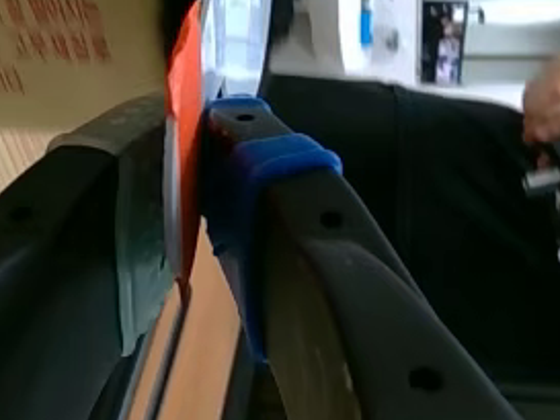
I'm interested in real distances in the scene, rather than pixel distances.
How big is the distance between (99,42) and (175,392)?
0.43 metres

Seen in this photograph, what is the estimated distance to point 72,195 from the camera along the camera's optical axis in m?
0.09

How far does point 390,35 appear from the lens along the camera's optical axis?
98.42 inches

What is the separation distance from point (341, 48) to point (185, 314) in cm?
174.1

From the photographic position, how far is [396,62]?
8.261 ft

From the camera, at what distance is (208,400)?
64.9cm

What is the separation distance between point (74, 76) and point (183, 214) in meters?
0.07

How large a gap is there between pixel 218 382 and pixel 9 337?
61.3 cm

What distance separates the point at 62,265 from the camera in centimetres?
8.8

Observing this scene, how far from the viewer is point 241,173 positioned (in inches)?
4.03

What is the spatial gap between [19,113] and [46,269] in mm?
100

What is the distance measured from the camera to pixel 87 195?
3.69 inches

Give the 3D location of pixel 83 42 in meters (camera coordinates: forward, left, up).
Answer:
(0.155, 0.039, 0.033)

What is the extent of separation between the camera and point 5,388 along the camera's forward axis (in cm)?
7.5

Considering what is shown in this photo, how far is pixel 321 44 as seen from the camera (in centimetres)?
220.7

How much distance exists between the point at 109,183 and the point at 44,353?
2.4 centimetres

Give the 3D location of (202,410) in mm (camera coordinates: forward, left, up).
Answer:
(630, 59, -150)

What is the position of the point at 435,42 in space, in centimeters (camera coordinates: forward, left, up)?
(305.7, -60.2, 65.1)
